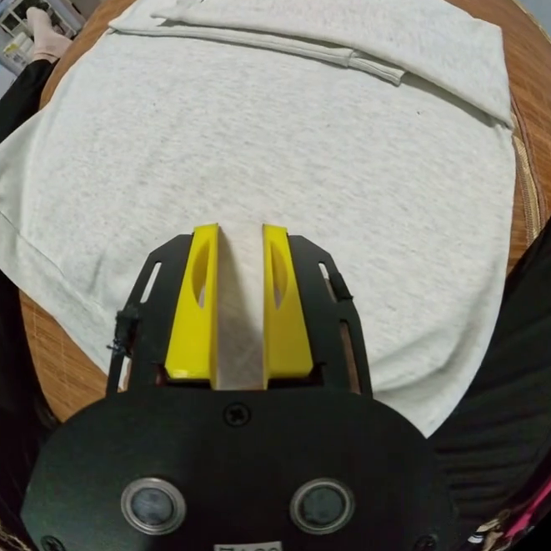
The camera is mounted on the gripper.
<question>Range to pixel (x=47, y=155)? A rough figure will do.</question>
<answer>approximately 210 millimetres</answer>
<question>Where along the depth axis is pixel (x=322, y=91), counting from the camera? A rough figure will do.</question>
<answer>approximately 200 millimetres</answer>
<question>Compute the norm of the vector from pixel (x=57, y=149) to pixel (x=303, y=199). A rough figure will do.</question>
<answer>approximately 369 millimetres</answer>
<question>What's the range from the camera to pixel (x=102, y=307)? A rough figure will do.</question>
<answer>approximately 202 millimetres</answer>
